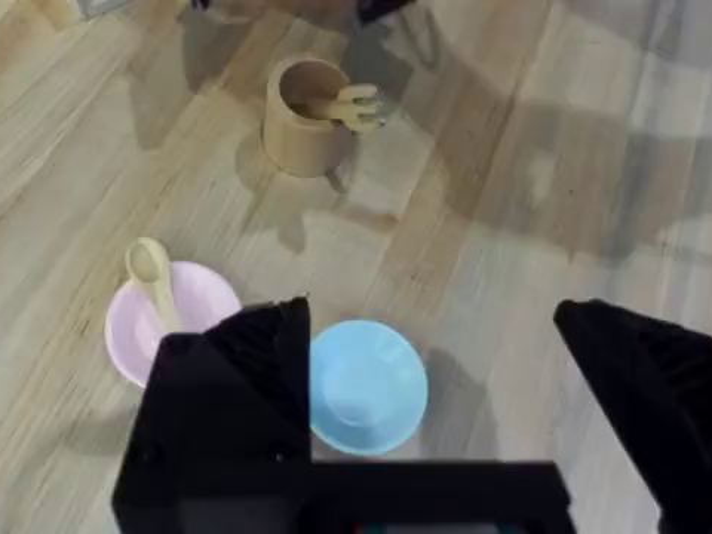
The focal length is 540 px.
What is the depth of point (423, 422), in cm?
32.7
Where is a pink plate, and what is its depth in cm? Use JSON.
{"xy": [205, 297], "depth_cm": 32.9}
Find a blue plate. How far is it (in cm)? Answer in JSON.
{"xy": [367, 370], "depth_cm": 32.9}
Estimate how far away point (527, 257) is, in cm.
37.6
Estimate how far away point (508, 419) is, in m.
0.34
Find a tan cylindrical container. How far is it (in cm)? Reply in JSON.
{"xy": [307, 143], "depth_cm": 33.8}
